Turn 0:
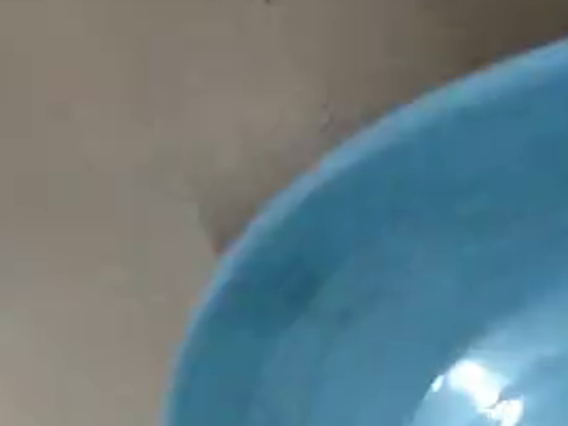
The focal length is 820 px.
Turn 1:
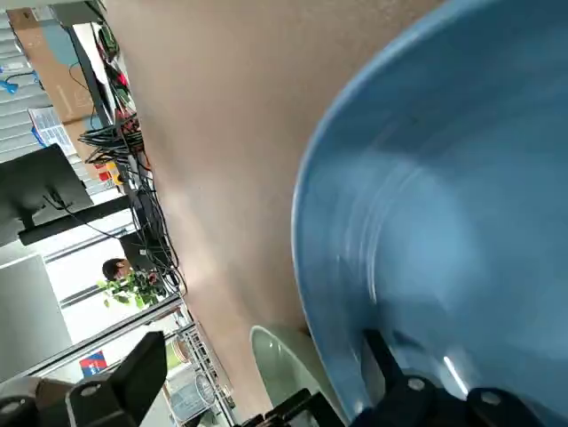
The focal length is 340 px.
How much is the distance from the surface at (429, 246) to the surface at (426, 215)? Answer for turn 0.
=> Looks like 0.006 m.
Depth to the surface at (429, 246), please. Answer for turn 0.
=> 0.112 m or so.
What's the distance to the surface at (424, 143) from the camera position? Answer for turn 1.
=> Roughly 0.095 m from the viewpoint.
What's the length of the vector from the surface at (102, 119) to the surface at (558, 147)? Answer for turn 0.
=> I'd say 0.087 m.
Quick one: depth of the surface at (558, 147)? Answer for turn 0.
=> Estimated at 0.095 m.
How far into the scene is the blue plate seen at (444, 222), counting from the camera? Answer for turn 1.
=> Roughly 0.105 m from the viewpoint.
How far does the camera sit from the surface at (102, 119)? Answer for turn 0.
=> 0.152 m.
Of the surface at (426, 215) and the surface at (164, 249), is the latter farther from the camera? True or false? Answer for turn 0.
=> True.
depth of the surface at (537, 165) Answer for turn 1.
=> I'd say 0.077 m.
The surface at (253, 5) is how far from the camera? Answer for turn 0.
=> That's 0.122 m.
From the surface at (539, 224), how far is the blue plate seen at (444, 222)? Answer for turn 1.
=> 0.026 m or so.
